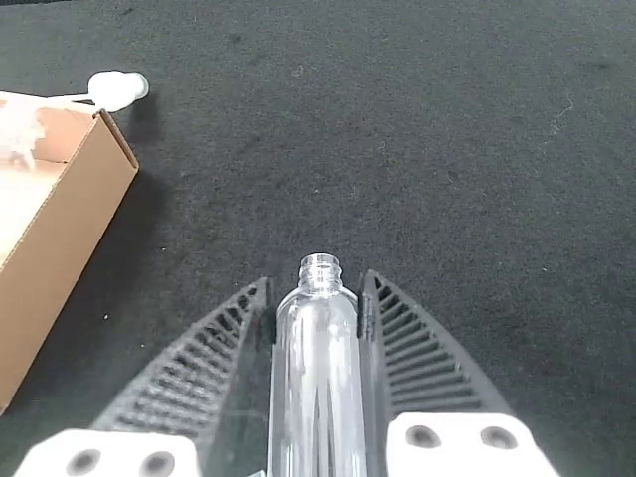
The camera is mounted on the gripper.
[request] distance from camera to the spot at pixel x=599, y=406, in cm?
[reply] approximately 18.8cm
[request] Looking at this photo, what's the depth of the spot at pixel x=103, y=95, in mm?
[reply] approximately 305mm
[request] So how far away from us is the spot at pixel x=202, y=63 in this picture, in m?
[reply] approximately 0.343m
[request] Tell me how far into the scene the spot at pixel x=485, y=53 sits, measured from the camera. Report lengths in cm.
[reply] approximately 31.4cm
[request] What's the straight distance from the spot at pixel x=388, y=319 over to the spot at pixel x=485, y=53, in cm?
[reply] approximately 26.9cm
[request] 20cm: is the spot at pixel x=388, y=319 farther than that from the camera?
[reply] no
